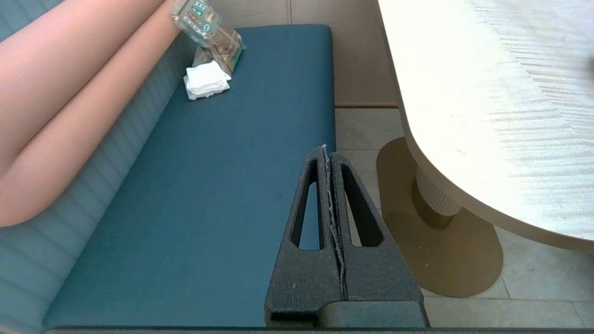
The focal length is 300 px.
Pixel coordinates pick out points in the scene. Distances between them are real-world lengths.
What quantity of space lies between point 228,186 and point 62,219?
14.32 inches

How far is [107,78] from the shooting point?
2.261 feet

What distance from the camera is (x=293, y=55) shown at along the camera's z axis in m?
1.172

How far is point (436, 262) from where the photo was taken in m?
1.082

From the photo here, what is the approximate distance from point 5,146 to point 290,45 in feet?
3.241

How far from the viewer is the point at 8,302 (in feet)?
1.792

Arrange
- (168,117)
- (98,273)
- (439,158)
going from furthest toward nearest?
(168,117) > (98,273) > (439,158)

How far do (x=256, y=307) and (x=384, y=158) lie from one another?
3.465 feet

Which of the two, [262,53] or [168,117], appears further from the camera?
[262,53]

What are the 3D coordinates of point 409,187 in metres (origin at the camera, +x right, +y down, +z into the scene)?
(0.482, 0.075, 1.310)

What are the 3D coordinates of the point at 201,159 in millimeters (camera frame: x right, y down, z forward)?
(-266, -29, 828)

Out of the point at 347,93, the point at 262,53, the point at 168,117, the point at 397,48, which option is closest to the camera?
the point at 397,48

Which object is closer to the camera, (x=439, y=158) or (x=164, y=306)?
(x=439, y=158)

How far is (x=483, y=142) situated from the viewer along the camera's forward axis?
1.175 feet

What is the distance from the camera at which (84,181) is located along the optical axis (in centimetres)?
70.6

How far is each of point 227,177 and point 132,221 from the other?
24.7 centimetres

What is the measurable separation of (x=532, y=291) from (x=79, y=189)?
1.388 metres

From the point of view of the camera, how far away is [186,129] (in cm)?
92.1

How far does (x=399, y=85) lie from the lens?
1.455 ft

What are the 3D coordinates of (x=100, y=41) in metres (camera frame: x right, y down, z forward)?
(-0.441, -0.286, 0.663)

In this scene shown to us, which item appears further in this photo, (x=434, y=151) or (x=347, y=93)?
(x=347, y=93)

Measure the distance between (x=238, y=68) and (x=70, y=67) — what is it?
2.004 feet

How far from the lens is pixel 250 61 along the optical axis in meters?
1.162
